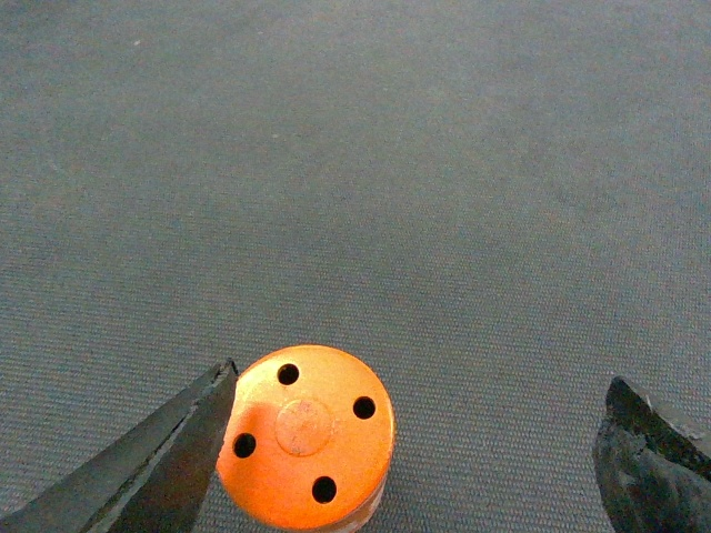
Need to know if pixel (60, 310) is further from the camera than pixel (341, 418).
yes

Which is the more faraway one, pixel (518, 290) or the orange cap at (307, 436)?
pixel (518, 290)

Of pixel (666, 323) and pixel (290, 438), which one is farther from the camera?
pixel (666, 323)

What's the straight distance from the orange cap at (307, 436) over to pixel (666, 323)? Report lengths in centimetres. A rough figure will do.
20

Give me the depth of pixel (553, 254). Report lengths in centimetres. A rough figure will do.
24

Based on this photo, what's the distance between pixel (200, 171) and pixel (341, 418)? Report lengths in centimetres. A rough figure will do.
22

